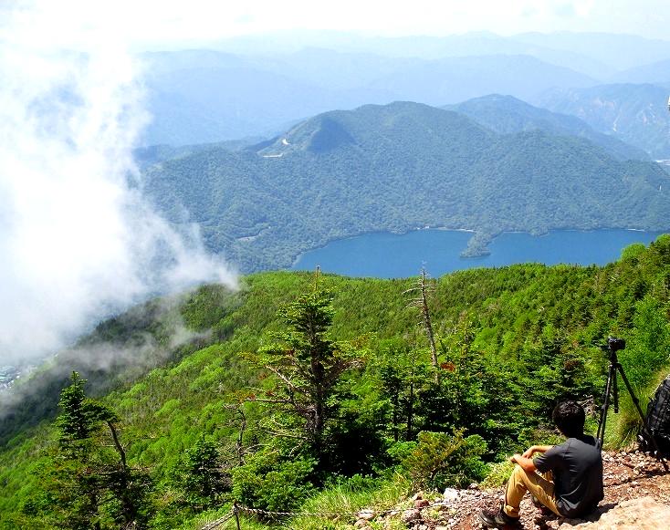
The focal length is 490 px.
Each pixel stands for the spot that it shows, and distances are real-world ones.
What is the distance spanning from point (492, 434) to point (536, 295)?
91.9 ft

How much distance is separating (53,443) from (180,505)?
2257 inches

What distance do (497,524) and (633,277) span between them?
25.8 m

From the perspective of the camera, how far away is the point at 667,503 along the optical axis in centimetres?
612

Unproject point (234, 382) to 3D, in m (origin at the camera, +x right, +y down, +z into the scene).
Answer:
(-13.64, 15.92, 66.25)

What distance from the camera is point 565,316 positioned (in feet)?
93.0

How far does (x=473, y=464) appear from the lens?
9.56 m

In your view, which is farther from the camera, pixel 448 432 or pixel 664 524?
pixel 448 432

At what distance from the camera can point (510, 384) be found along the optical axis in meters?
15.4

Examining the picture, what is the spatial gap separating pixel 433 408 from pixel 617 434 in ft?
22.8

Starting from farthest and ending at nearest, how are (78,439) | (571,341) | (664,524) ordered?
(571,341) > (78,439) > (664,524)

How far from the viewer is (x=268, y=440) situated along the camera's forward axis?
1564 cm

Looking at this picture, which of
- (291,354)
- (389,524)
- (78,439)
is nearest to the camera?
(389,524)

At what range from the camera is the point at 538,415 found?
14547 mm

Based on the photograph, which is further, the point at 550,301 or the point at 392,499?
the point at 550,301

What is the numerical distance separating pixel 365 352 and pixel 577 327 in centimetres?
1671

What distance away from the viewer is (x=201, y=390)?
71.3 m

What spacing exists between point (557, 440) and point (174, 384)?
76.3 metres

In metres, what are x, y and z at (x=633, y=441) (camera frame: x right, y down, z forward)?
(4.73, 2.80, 7.77)

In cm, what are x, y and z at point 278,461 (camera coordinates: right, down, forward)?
(-155, 544, 1357)

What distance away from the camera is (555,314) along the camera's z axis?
97.2ft

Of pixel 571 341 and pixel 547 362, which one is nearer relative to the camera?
pixel 547 362

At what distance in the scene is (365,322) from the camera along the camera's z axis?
63781 millimetres
